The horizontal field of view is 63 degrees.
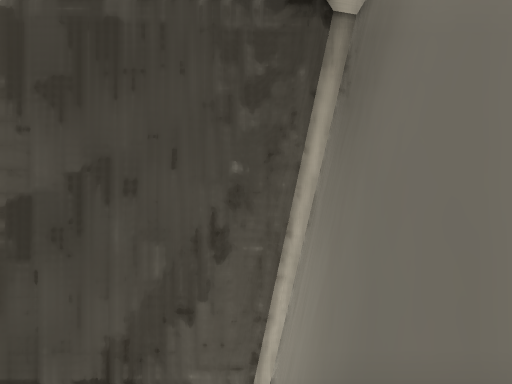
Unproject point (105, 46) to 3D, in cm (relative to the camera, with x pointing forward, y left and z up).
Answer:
(13.6, 4.9, 4.8)

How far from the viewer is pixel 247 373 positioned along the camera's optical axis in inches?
61.59

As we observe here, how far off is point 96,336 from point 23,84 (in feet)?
0.386

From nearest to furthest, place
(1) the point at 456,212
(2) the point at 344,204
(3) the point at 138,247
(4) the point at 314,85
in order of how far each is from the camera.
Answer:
(1) the point at 456,212
(3) the point at 138,247
(2) the point at 344,204
(4) the point at 314,85

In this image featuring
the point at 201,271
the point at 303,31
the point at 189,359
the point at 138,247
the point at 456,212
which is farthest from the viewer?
the point at 303,31

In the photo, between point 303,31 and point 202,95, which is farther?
point 303,31

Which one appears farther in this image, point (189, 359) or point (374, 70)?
point (189, 359)

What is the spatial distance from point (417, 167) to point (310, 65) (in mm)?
1092

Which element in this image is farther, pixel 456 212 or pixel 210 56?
pixel 210 56

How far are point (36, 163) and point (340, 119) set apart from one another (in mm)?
694

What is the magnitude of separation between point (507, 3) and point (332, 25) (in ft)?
6.223

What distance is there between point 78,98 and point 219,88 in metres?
0.164

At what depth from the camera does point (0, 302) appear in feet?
0.374

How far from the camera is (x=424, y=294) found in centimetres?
7.7

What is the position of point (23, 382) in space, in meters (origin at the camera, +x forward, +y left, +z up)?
(0.133, 0.075, -0.061)

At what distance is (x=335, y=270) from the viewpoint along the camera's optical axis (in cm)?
24.3

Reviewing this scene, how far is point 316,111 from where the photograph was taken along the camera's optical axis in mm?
1955

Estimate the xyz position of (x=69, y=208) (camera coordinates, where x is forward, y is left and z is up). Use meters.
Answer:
(0.137, 0.061, -0.005)

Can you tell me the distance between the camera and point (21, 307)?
0.124 m

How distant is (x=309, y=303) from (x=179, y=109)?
0.273 m

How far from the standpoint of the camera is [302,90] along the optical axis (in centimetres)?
105.3

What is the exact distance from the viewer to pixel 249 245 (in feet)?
2.208

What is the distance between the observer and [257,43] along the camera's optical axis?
0.374m
